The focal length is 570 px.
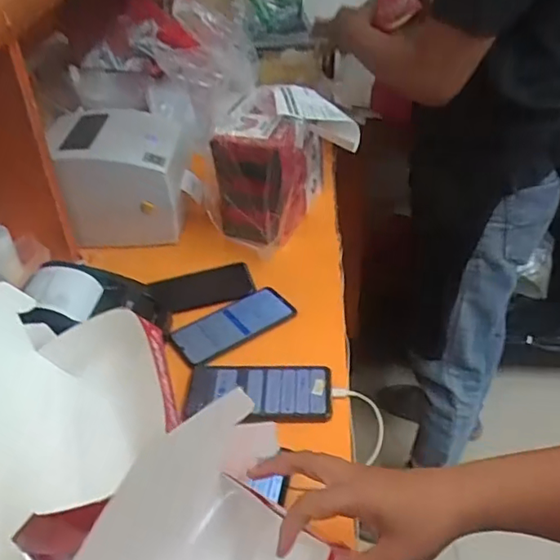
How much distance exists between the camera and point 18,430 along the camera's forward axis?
1.673ft

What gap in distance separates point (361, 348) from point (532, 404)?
19.85 inches

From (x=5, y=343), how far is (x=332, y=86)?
1.00 meters

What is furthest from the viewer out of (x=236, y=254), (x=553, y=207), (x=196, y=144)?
(x=196, y=144)

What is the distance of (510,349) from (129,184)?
1.19 meters

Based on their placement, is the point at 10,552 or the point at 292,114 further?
the point at 292,114

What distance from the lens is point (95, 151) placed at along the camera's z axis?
2.736 ft

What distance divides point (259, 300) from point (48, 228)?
334 mm

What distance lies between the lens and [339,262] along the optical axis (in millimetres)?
868

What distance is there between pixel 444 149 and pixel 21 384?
723mm

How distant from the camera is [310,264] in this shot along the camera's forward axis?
2.901 feet

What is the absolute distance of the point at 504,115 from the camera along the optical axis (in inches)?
33.31

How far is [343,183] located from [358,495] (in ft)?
3.31

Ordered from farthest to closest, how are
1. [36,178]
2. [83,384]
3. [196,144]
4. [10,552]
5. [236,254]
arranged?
[196,144], [236,254], [36,178], [83,384], [10,552]

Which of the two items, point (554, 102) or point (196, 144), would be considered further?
point (196, 144)

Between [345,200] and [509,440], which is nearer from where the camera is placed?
[345,200]

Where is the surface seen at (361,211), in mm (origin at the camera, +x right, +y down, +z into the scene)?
(203, -172, 1433)

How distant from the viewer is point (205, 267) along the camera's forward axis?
900mm

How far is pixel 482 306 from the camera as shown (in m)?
1.10

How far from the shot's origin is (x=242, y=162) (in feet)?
2.65

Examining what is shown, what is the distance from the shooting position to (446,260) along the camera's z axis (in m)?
1.47

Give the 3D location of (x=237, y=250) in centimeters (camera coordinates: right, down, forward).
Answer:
(-6.4, -4.6, 88.1)

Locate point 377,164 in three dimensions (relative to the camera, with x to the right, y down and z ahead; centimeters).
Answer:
(22.5, -26.6, 132.4)
